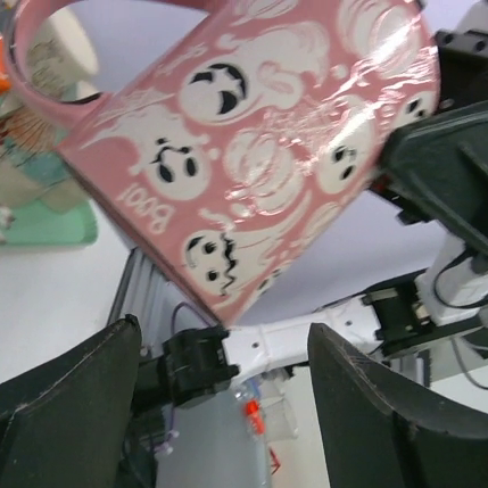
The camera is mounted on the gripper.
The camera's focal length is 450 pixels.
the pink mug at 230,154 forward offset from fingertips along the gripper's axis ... 1 in
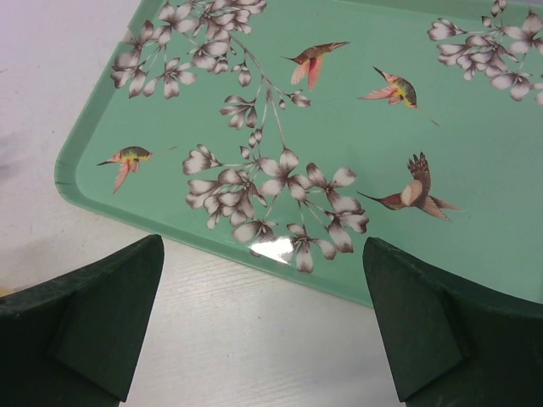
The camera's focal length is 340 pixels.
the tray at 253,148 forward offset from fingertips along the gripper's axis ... 6 in
